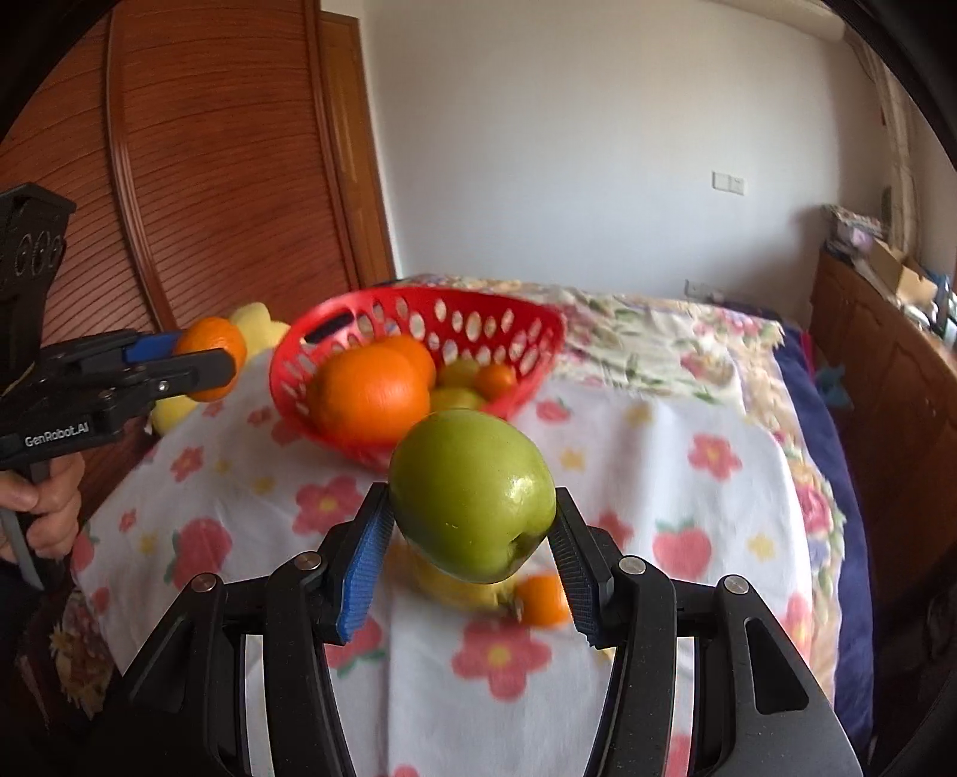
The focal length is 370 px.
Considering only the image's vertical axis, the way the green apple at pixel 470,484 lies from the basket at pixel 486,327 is down.
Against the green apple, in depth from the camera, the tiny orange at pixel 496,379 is farther.
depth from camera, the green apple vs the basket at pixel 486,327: closer
